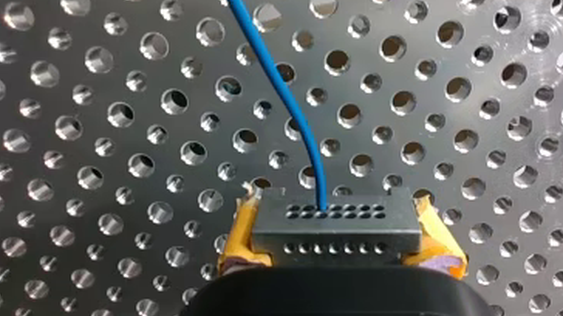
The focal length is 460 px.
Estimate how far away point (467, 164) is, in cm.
17.9
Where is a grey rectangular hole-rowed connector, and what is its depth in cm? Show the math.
Location: (361, 234)
Opposite edges: (254, 228), (419, 226)
Apparent span = √((419 − 254)² + (228 − 226)²) = 165 px
Real span ≈ 3.9 cm
Depth = focal length × real span ÷ apparent span = 460 × 3.9 ÷ 165 = 10.9 cm
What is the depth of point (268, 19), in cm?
16.3
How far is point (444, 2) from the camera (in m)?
0.160
